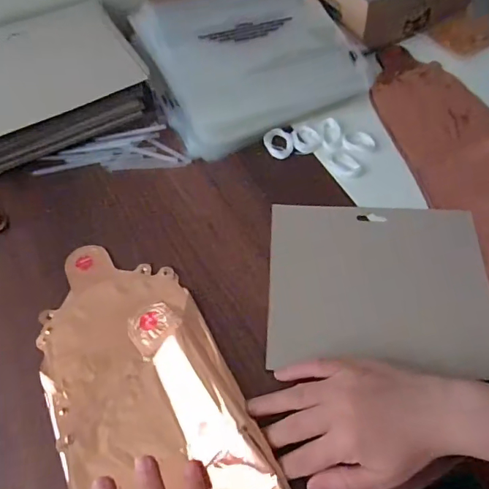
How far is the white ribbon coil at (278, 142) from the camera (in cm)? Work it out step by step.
Edges: (278, 128), (278, 160)
True size ≈ 3.4 cm
Size in pixels = 160 − 128 = 32 px
Focal length ≈ 460 px
Distance = focal length × true size ÷ size in pixels = 460 × 3.4 ÷ 32 = 48.9 cm
